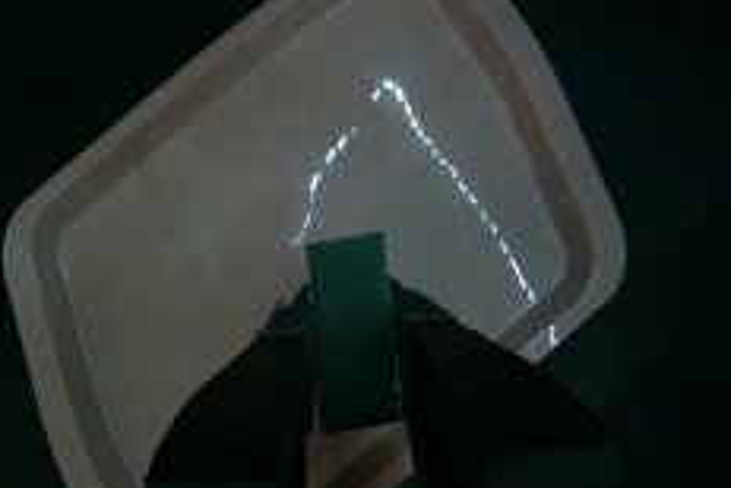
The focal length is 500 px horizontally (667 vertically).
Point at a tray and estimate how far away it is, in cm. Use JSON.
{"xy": [390, 90], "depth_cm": 20.5}
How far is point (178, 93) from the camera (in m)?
0.201
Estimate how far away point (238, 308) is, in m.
0.195
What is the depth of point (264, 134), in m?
0.206
